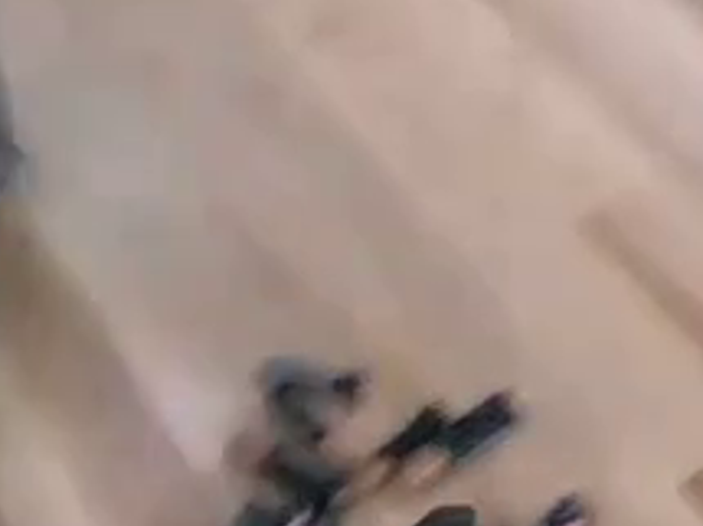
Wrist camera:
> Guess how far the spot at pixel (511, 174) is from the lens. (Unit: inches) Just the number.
17.7
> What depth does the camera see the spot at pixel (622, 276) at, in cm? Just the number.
41.4
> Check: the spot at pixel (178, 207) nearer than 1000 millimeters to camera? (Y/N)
Y
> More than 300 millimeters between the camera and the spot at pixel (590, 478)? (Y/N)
Y
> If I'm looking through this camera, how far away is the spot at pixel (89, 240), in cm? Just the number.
48.4
